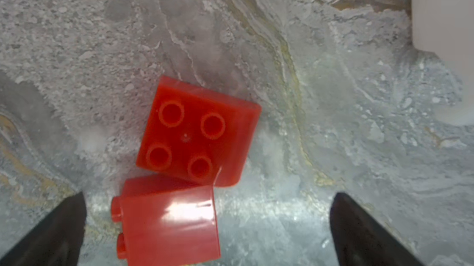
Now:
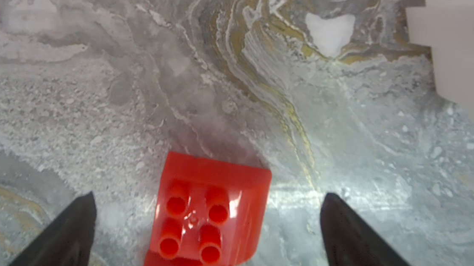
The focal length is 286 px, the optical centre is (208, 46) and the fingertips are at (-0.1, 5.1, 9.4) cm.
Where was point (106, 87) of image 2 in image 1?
[103, 0]
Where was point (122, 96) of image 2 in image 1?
[120, 12]
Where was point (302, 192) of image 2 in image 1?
[286, 130]
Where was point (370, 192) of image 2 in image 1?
[347, 136]
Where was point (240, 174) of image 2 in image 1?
[232, 101]
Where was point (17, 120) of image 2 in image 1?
out of view
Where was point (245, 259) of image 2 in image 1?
[228, 186]
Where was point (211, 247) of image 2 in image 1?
[201, 160]
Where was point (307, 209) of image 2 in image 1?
[289, 148]
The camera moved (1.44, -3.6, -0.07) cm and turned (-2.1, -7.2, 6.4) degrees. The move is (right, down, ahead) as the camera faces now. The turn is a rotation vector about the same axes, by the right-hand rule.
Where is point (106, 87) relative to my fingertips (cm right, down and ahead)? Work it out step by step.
Match in image 1: (103, 0)
Lens distortion: small
With the camera's turn undone = (103, 0) rotated by (2.1, 7.2, -6.4) degrees = (137, 1)
Parallax in y = 1 - 87 = -86 px
Pixels from centre = 1 - 46 = -45 px
Depth = (focal length × move down - pixels from centre × move ahead) / parallax = (286 × (-3.6) - (-45) × (-0.07)) / (-86) = (-1029.6 - 3.15) / (-86) = -1032.75 / (-86) = 12.0 cm
Right of the camera = (x - centre x) × depth / focal length = (106 - 208) × 12.0 / 286 = -4.3 cm
Down from the camera = (y - centre y) × depth / focal length = (87 - 46) × 12.0 / 286 = 1.7 cm
Offset = (right, down, depth) - fingertips = (-4.3, 1.7, 12.0) - (-0.1, 5.1, 9.4) = (-4.2, -3.4, 2.6) cm
Between the fingers? no
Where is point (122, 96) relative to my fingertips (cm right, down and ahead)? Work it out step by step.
Match in image 1: (120, 12)
Lens distortion: small
With the camera's turn undone = (120, 12) rotated by (2.1, 7.2, -6.4) degrees = (154, 10)
Parallax in y = 10 - 96 = -86 px
Pixels from centre = 10 - 46 = -36 px
Depth = (focal length × move down - pixels from centre × move ahead) / parallax = (286 × (-3.6) - (-36) × (-0.07)) / (-86) = (-1029.6 - 2.52) / (-86) = -1032.12 / (-86) = 12.0 cm
Right of the camera = (x - centre x) × depth / focal length = (122 - 208) × 12.0 / 286 = -3.6 cm
Down from the camera = (y - centre y) × depth / focal length = (96 - 46) × 12.0 / 286 = 2.1 cm
Offset = (right, down, depth) - fingertips = (-3.6, 2.1, 12.0) - (-0.1, 5.1, 9.4) = (-3.5, -3.0, 2.6) cm
Between the fingers? no
